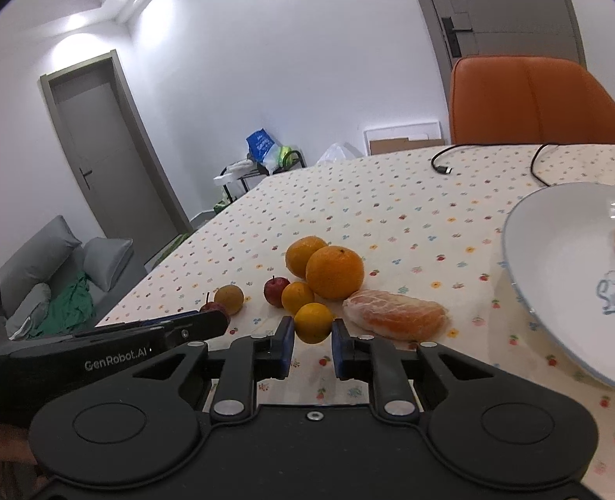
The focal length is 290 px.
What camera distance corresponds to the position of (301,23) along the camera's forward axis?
53.94 inches

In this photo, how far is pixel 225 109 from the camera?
78.79 inches

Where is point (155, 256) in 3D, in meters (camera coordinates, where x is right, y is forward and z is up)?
(-1.494, 2.589, -0.055)

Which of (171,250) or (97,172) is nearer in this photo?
(97,172)

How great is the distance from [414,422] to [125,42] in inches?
129.65

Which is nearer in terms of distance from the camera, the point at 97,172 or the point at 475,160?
the point at 475,160

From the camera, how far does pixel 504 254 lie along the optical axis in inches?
5.66

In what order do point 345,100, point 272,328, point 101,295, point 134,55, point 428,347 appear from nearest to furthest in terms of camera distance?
point 428,347 → point 272,328 → point 101,295 → point 345,100 → point 134,55

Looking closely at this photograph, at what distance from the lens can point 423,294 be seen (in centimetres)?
19.5

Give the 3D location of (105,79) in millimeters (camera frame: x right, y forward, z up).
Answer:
(-1961, 1922, 1644)

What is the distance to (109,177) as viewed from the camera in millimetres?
2146

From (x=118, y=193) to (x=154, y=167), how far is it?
429 millimetres

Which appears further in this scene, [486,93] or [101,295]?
[101,295]

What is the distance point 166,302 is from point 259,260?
0.402ft

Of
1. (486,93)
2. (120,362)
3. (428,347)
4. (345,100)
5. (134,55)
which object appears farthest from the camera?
(134,55)

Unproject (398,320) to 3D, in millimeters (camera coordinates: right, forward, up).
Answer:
(54, 163, -41)

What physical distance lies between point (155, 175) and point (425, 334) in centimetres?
288.0

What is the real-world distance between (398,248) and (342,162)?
312 millimetres

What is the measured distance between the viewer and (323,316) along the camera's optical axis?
13.2 cm

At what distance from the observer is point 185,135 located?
92.15 inches

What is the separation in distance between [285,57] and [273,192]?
1544mm

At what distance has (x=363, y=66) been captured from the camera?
1408 millimetres

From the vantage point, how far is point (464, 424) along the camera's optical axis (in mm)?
45
